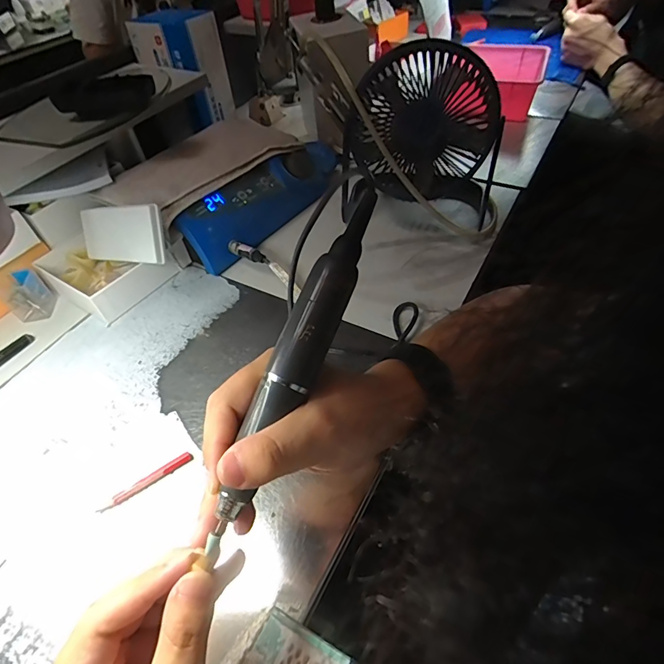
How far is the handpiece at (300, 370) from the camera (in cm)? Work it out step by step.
Edge pixels: (337, 178), (214, 562)
Physical size across the view: about 21.5 cm
Size in pixels = sqrt((337 - 214)^2 + (562 - 178)^2) = 403 px
Focal length: about 410 px
Distance = focal length * physical size / size in pixels = 410 * 21.5 / 403 = 21.9 cm
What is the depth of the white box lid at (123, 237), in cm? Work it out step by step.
Edge pixels: (83, 234), (163, 234)
Physical size across the view: about 8.9 cm
Size in pixels = 163 - 83 = 80 px
Distance = focal length * physical size / size in pixels = 410 * 8.9 / 80 = 45.6 cm
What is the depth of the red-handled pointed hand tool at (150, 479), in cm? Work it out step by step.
Edge pixels: (96, 512), (192, 454)
Physical size across the view: about 9.0 cm
Size in pixels = sqrt((192 - 96)^2 + (512 - 454)^2) = 112 px
Distance = focal length * physical size / size in pixels = 410 * 9.0 / 112 = 32.9 cm
